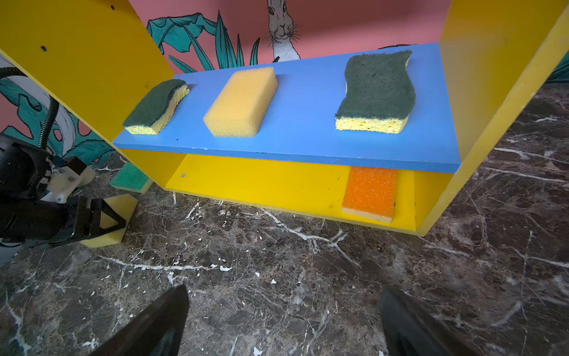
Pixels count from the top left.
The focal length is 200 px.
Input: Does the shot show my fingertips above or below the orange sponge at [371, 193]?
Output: below
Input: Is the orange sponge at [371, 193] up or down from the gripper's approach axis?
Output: down
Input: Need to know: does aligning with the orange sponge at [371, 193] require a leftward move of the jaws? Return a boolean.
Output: false
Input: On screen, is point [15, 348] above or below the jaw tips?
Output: below
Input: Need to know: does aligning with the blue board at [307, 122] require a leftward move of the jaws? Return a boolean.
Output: false
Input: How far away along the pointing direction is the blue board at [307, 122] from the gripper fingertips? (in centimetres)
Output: 18.8
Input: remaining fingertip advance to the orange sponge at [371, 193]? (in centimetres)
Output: 19.5
